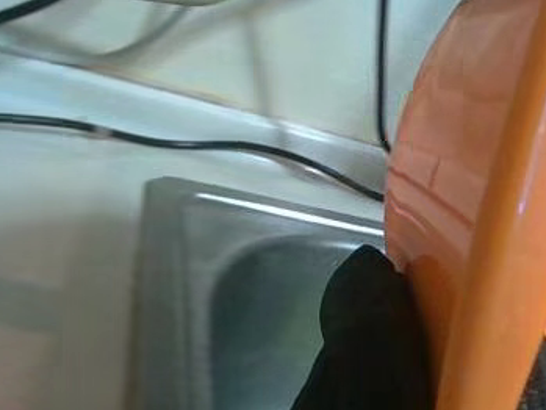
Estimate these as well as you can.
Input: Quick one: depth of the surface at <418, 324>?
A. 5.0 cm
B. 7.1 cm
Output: B.
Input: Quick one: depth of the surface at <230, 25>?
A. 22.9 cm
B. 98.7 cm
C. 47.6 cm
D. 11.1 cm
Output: C.
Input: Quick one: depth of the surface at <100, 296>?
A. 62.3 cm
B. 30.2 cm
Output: B.
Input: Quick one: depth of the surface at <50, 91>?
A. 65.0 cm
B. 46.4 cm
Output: B.
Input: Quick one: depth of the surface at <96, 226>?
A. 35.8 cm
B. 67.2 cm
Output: A.
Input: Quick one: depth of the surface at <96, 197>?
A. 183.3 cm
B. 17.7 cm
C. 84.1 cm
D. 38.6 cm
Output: D.
